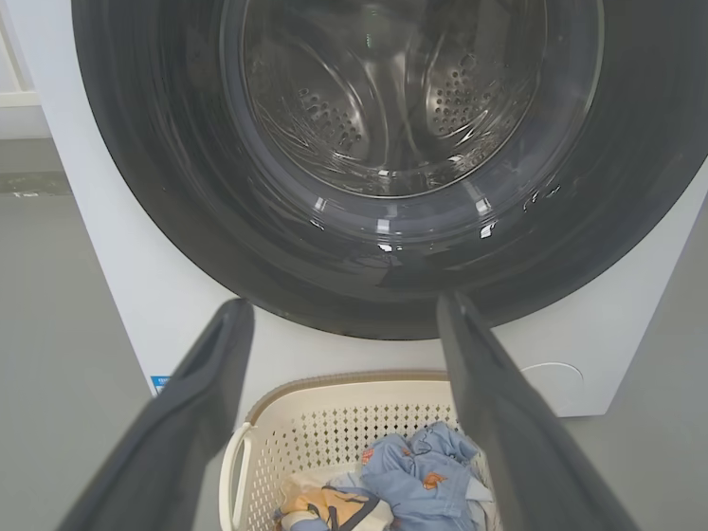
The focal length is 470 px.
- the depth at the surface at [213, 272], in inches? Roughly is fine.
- 17 in
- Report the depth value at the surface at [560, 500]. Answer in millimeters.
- 68 mm
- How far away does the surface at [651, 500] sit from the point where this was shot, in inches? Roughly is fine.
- 22 in
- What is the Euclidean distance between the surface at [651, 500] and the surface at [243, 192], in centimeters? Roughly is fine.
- 57 cm
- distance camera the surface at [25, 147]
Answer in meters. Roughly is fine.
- 1.19 m
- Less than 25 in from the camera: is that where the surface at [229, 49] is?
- yes
